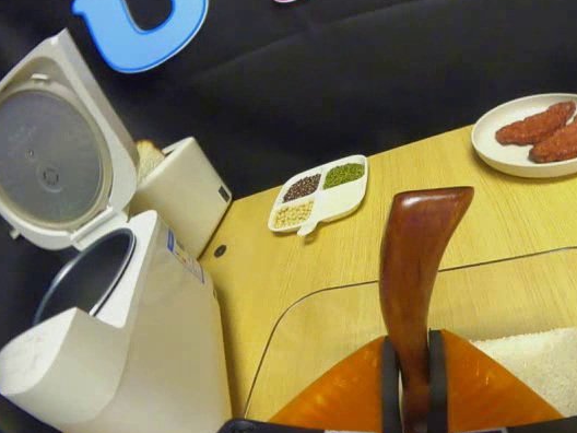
The distance from the point at [290, 23] to the wooden spoon near [416, 262] is 0.597 meters.
Seen from the camera, the wooden spoon near [416, 262] lies at a depth of 0.096 meters.
The distance from the camera to the point at [290, 23] is 0.539 meters.
The distance between the lens and the point at [484, 185] is 0.357 meters.
The extra depth of the point at [415, 30] over the point at [328, 284] is 0.119 meters.
The picture puts the point at [290, 120] at a depth of 0.660 meters.
The camera sees the point at [305, 24] at a depth of 0.535 meters.
Seen from the camera, the point at [494, 419] lies at a depth of 0.067 meters.
